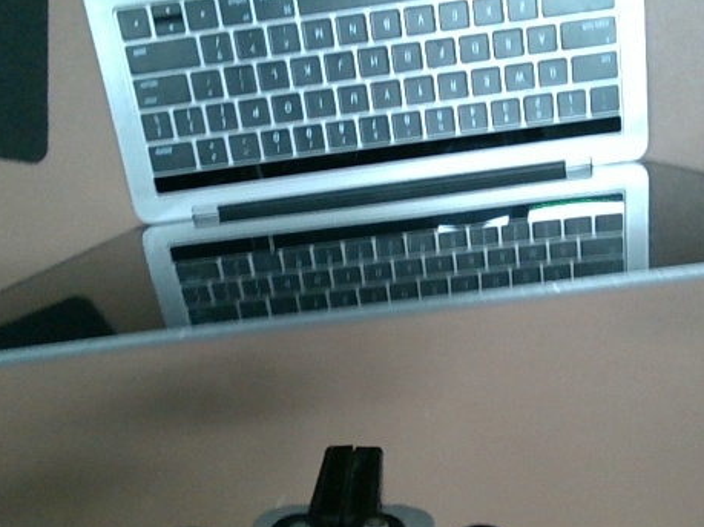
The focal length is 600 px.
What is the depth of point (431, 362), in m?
0.38
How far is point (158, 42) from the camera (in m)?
0.33
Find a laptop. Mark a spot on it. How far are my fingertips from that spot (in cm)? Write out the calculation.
Where the fingertips would meet: pixel (355, 482), depth ≈ 16.4 cm
Laptop: pixel (318, 48), depth ≈ 32.6 cm
Forward = object depth − fingertip depth = 32.6 − 16.4 = 16.2 cm
Right of the fingertips ≈ -3.1 cm
Down from the fingertips ≈ -17.8 cm
Distance = √(forward² + right² + down²) = √(16.2² + (-3.1)² + (-17.8)²) = 24.3 cm
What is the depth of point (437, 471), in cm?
39.9
